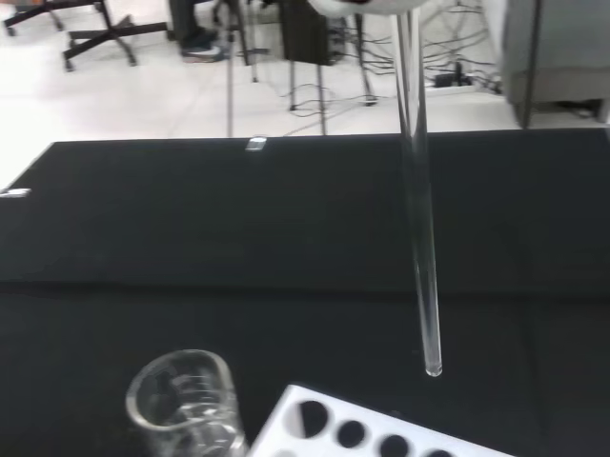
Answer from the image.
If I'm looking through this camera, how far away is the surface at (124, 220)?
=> 0.748 m
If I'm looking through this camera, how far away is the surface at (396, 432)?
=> 0.372 m
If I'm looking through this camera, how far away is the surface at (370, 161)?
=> 0.803 m
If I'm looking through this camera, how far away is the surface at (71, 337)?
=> 0.590 m
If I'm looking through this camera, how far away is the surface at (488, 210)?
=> 0.690 m
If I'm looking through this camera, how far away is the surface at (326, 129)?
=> 2.480 m
